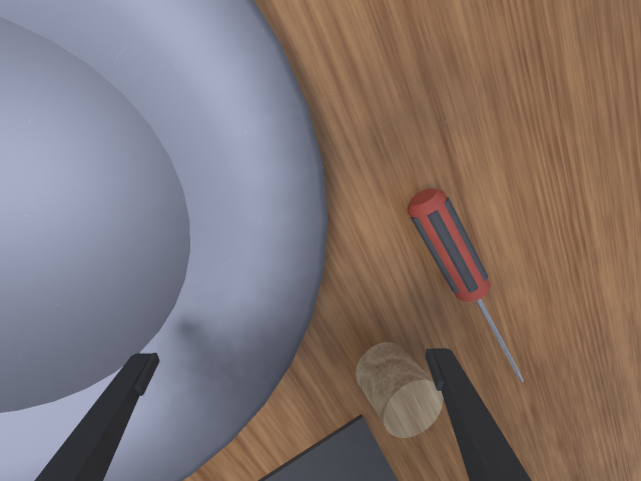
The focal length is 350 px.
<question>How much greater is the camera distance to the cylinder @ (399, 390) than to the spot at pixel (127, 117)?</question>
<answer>1.4 in</answer>
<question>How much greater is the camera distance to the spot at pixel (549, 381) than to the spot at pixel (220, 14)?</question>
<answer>5.3 in</answer>
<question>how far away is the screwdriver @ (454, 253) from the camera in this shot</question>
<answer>6.8 in</answer>
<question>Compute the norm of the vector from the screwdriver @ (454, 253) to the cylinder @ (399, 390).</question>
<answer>2.8 in</answer>
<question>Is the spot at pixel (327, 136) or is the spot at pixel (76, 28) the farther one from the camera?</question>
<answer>the spot at pixel (327, 136)</answer>
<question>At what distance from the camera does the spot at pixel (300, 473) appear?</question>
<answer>8.0 in</answer>
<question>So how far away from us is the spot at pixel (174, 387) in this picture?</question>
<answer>6.3 in</answer>
